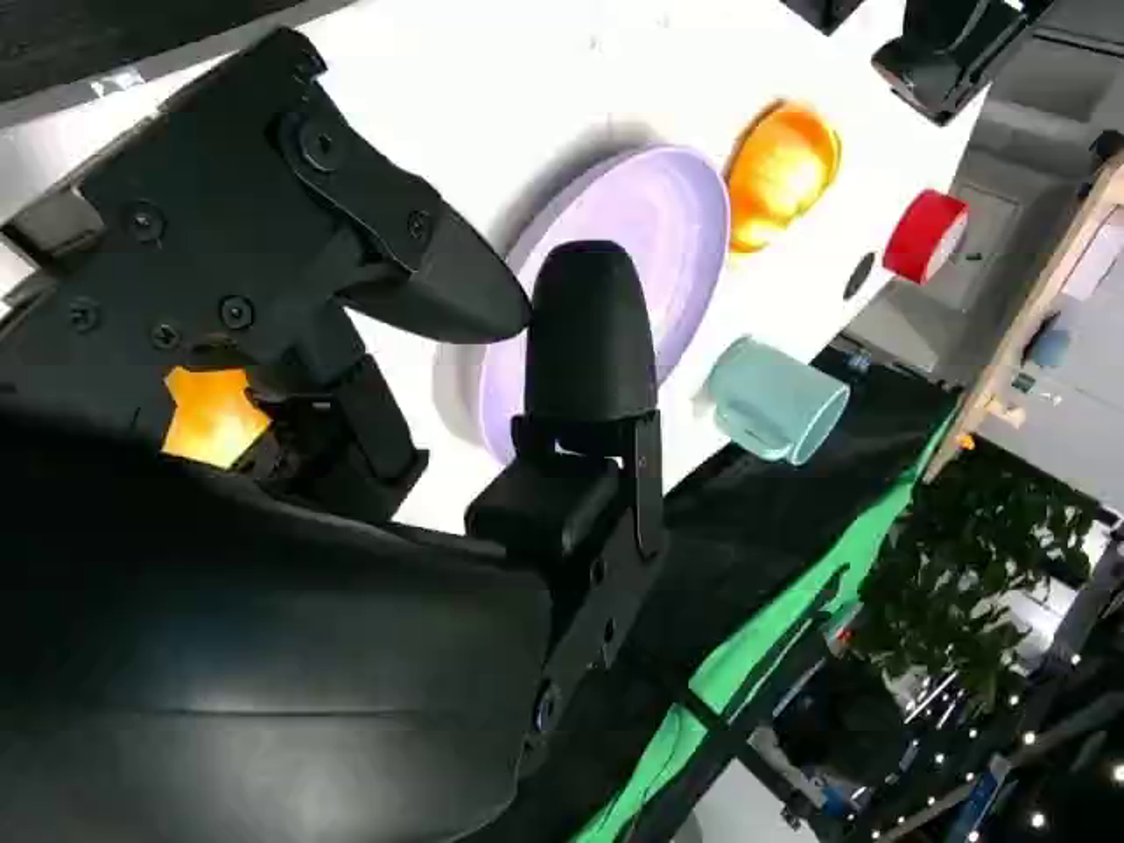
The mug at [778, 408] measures 11.0 cm across.
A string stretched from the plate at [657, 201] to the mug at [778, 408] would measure 24.0 cm.
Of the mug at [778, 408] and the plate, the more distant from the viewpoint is the mug.
